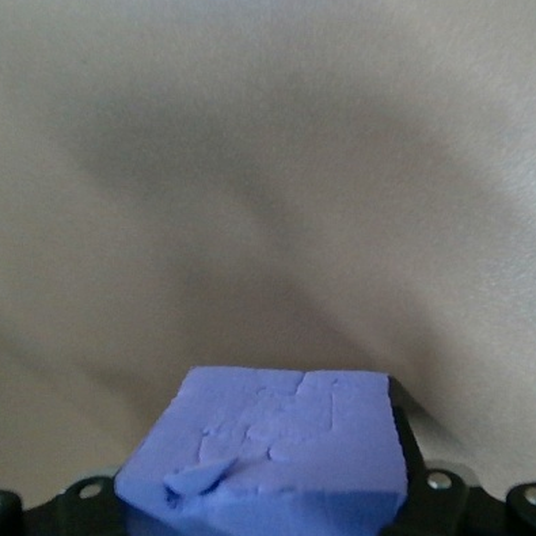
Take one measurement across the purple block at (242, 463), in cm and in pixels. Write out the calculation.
Actual size: about 6.1 cm
Opposite edges: (126, 463), (403, 463)
Apparent size = 403 - 126 = 277 px
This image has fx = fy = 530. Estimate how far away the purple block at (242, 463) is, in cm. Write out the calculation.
Depth = focal length * actual size / apparent size = 530 * 6.1 / 277 = 11.7 cm
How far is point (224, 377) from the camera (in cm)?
15.3
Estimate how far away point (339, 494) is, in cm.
10.5
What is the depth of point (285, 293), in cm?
16.1
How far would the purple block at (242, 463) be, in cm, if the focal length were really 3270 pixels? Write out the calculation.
Depth = focal length * actual size / apparent size = 3270 * 6.1 / 277 = 72.0 cm
